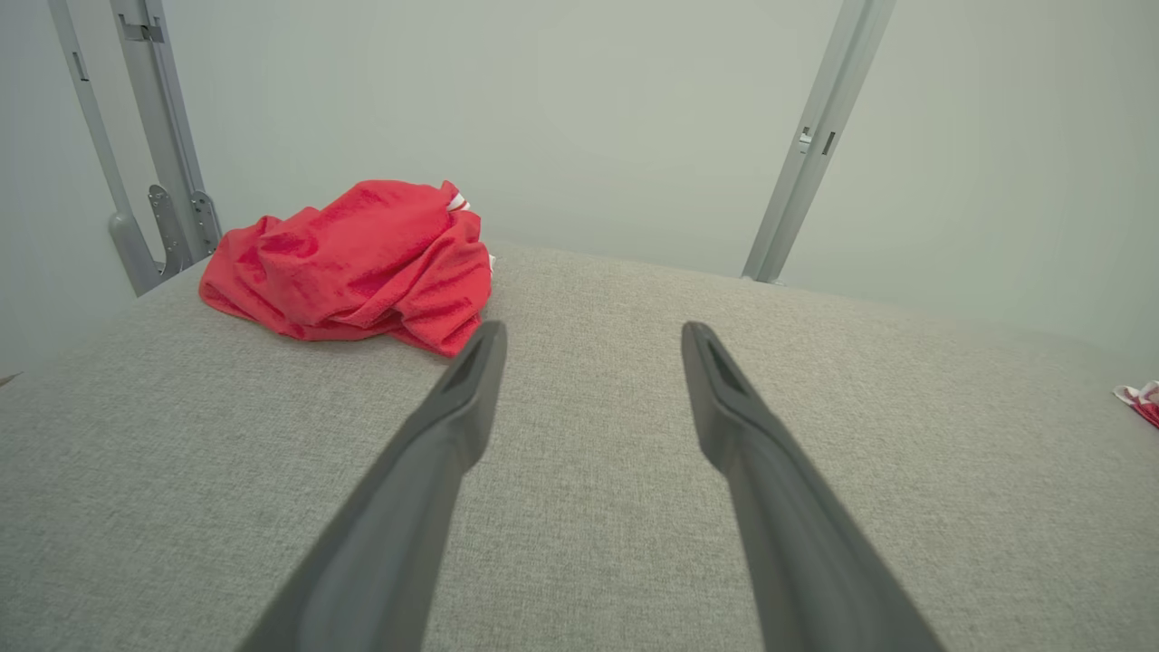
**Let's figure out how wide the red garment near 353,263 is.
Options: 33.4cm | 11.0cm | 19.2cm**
11.0cm

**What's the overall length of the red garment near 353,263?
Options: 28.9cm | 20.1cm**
20.1cm

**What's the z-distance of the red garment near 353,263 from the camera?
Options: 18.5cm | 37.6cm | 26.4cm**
26.4cm

